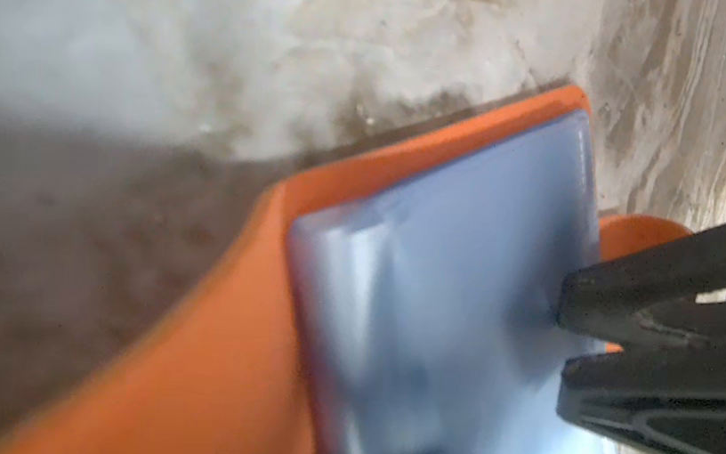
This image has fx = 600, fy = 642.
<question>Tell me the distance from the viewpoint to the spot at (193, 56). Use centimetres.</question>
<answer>7.3 centimeters</answer>
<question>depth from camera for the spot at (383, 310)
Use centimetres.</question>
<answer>8.8 centimeters</answer>
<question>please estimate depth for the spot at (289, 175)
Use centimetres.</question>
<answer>8.2 centimeters</answer>
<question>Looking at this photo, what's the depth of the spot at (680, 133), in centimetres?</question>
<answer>15.3 centimeters</answer>
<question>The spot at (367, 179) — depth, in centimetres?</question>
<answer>8.7 centimeters</answer>
